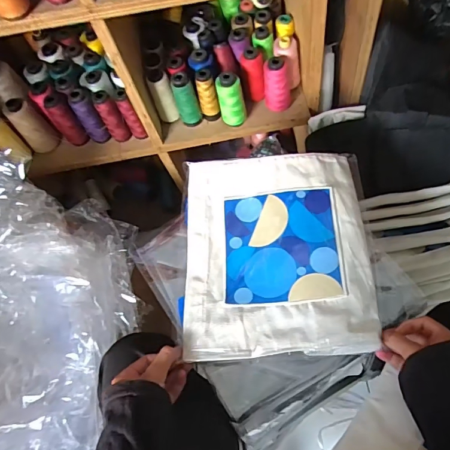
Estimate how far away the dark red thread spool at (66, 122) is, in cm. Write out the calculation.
Endpoints: (49, 94), (79, 146)
Real size ≈ 12.0 cm
Apparent size = √((79 − 49)² + (146 − 94)²) = 60 px
Focal length ≈ 390 px
Depth = focal length × real size ÷ apparent size = 390 × 12.0 ÷ 60 = 78.0 cm
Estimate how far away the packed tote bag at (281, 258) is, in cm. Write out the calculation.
Endpoints: (281, 155), (281, 354)
Real size ≈ 26.6 cm
Apparent size = 354 − 155 = 199 px
Depth = focal length × real size ÷ apparent size = 390 × 26.6 ÷ 199 = 52.1 cm
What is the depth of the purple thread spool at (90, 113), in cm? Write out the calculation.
Endpoints: (74, 88), (102, 143)
Real size ≈ 12.3 cm
Apparent size = √((102 − 74)² + (143 − 88)²) = 62 px
Depth = focal length × real size ÷ apparent size = 390 × 12.3 ÷ 62 = 77.4 cm
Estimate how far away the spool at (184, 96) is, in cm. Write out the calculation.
Endpoints: (177, 72), (193, 126)
Real size ≈ 11.4 cm
Apparent size = √((193 − 177)² + (126 − 72)²) = 56 px
Depth = focal length × real size ÷ apparent size = 390 × 11.4 ÷ 56 = 79.4 cm
